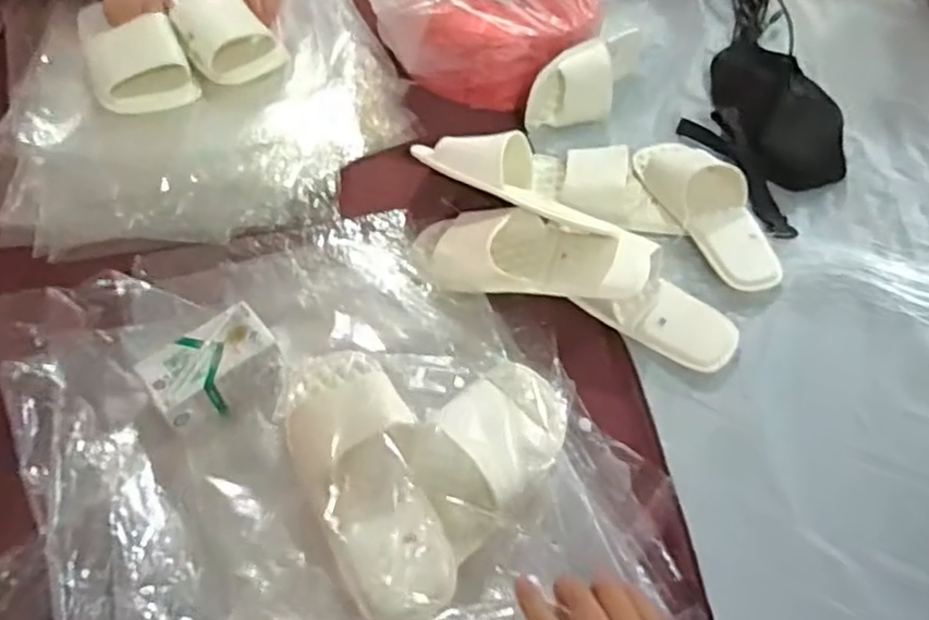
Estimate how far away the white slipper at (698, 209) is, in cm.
78.8
